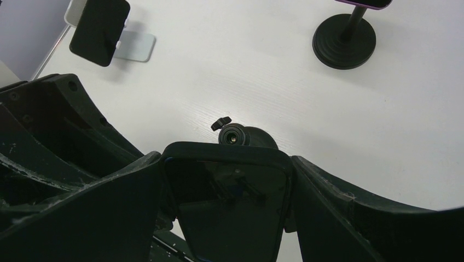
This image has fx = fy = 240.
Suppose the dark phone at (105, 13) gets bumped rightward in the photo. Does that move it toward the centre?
yes

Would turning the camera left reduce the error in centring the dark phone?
yes

